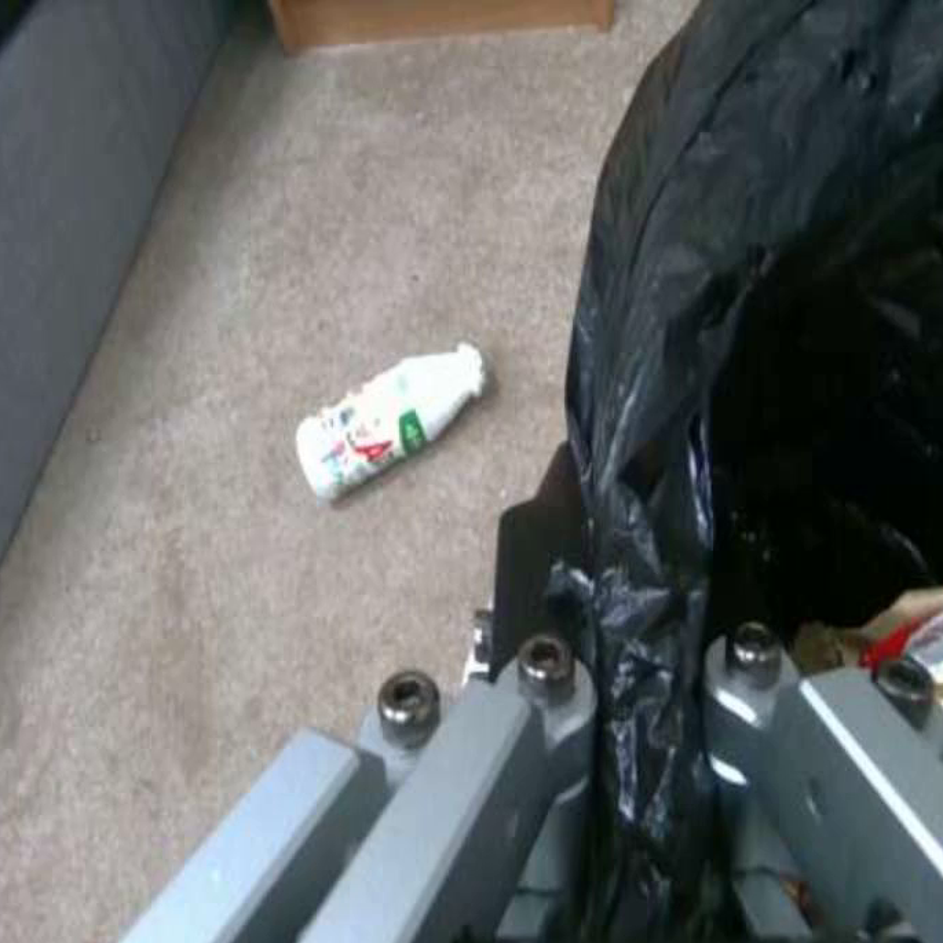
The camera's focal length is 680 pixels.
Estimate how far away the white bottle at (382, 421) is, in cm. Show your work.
Real span ≈ 14.5 cm
Edge pixels: (302, 469), (482, 363)
Apparent span = √((482 − 302)² + (469 − 363)²) = 209 px
Depth = focal length × real span ÷ apparent span = 680 × 14.5 ÷ 209 = 47.2 cm
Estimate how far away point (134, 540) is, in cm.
54.7
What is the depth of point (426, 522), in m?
0.505
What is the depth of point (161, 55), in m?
0.725
